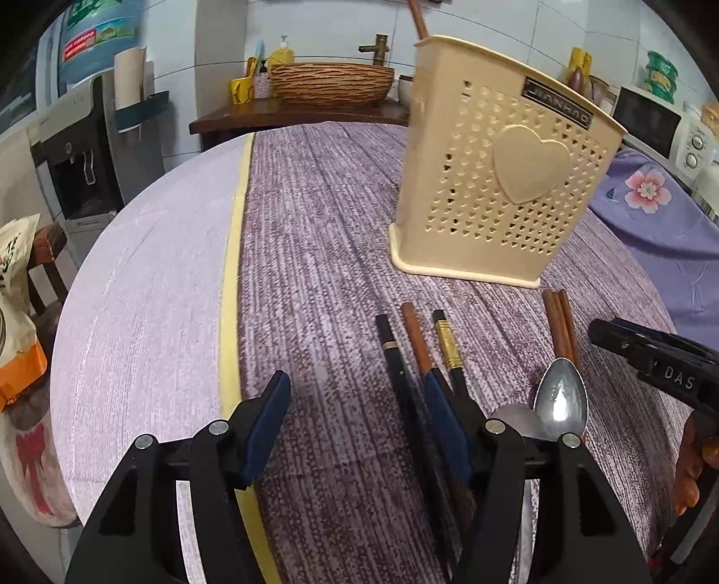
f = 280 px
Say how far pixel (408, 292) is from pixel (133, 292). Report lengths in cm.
Just about 20.1cm.

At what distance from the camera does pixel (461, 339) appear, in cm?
Approximately 15.9cm.

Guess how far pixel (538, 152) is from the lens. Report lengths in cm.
I'd say 11.4cm.

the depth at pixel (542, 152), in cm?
11.4cm, roughly.

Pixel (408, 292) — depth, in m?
Roughly 0.180m from the viewpoint.

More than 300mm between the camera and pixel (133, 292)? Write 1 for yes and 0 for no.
0

